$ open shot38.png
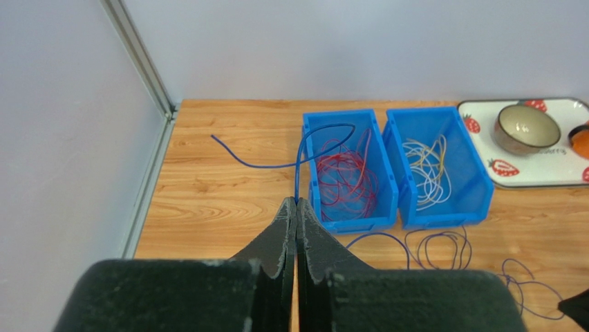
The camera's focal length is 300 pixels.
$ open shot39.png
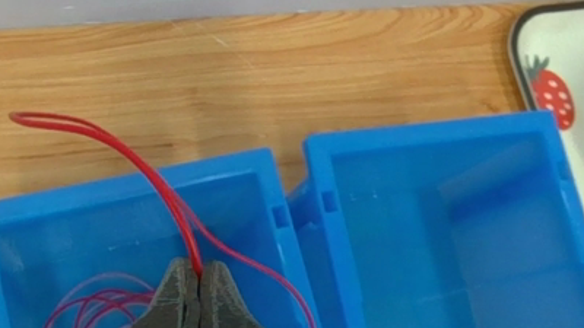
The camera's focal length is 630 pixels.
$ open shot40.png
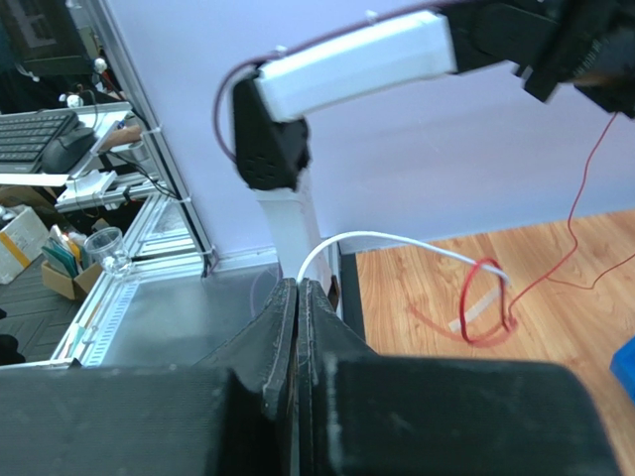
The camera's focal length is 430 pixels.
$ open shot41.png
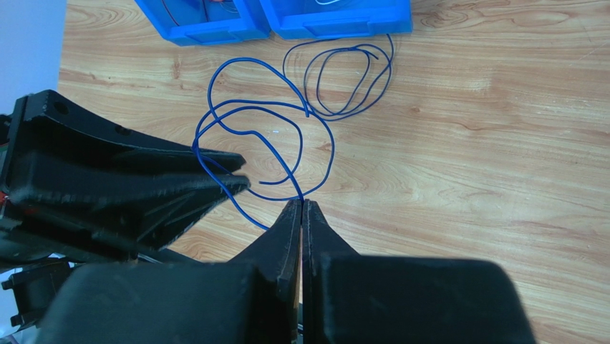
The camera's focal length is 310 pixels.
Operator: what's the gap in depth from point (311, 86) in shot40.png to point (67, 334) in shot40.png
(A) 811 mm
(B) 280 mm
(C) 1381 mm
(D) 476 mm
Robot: D
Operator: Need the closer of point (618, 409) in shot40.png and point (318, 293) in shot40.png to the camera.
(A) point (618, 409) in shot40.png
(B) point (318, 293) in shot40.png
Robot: B
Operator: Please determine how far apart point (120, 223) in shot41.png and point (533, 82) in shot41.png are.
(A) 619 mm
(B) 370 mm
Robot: B
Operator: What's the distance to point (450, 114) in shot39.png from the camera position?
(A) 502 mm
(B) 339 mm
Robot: A
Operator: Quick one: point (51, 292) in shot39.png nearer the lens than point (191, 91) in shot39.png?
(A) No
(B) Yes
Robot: B
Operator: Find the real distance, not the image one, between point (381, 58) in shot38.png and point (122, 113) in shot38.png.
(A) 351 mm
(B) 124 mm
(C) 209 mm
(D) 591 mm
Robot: D
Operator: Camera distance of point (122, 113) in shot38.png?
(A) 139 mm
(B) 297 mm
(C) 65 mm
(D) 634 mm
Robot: D
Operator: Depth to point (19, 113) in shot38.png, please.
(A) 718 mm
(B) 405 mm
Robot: B
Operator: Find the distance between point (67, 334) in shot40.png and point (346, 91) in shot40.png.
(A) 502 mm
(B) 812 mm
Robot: B
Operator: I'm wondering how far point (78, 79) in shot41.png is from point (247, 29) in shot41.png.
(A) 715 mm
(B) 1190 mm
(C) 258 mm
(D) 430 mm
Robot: D
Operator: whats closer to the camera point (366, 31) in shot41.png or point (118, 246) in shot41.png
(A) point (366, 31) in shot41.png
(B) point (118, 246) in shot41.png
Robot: B
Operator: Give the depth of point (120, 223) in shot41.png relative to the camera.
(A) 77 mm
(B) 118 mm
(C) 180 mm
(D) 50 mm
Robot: C
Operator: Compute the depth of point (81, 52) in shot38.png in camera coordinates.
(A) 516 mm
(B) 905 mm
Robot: A
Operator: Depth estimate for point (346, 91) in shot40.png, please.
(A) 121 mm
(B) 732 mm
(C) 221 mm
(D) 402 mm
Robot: D
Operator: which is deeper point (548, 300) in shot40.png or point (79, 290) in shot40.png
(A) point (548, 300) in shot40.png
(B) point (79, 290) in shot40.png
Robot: B
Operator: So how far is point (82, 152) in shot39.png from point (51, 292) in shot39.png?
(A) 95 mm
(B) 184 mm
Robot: A
